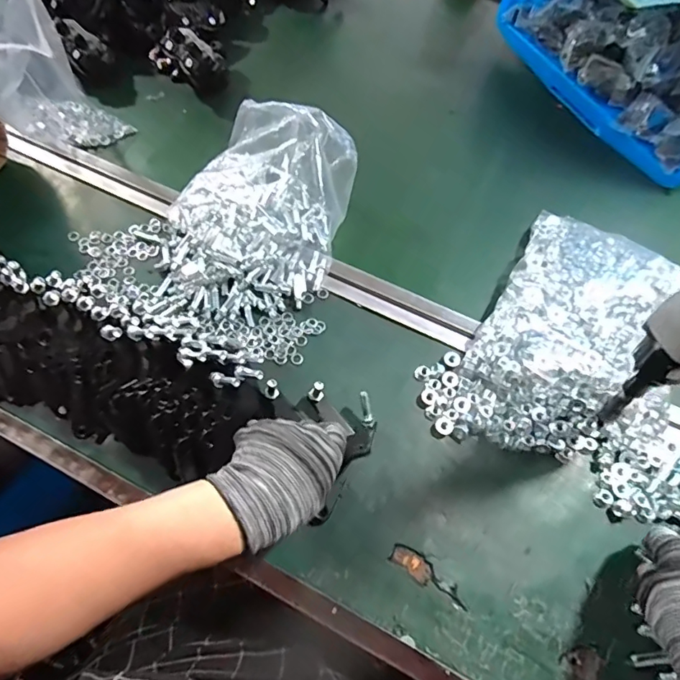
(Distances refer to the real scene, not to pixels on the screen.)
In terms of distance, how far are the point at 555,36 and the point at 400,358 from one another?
544 millimetres

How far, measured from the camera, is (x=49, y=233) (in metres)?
0.581

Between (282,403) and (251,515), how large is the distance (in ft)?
0.513

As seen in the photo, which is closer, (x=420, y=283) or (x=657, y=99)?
(x=420, y=283)

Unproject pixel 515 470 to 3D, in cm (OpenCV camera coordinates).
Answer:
(16.5, 12.2, 46.4)

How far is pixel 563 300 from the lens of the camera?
0.512 metres

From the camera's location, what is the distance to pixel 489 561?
432 mm

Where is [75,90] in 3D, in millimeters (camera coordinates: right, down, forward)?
(-347, -328, 651)

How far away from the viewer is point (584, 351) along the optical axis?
0.479 metres

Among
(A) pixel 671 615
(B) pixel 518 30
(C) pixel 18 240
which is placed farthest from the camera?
(B) pixel 518 30

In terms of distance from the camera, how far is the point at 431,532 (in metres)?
0.441

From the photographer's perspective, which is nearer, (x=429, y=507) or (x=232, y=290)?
(x=429, y=507)

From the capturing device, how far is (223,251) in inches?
21.69

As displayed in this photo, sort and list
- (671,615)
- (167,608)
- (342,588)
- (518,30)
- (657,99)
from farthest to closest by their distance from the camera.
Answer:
1. (518,30)
2. (657,99)
3. (167,608)
4. (342,588)
5. (671,615)

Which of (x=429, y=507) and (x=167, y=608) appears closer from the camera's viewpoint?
(x=429, y=507)

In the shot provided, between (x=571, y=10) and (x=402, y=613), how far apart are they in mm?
781

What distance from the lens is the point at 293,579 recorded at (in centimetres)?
41.7

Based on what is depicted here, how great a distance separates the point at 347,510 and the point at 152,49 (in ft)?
2.263

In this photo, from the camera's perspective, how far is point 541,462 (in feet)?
1.535

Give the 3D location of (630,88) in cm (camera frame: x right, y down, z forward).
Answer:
(38.6, -33.5, 65.9)

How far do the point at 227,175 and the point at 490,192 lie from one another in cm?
32.6

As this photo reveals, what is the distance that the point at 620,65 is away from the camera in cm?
66.4

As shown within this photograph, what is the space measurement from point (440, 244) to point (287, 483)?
1.181ft
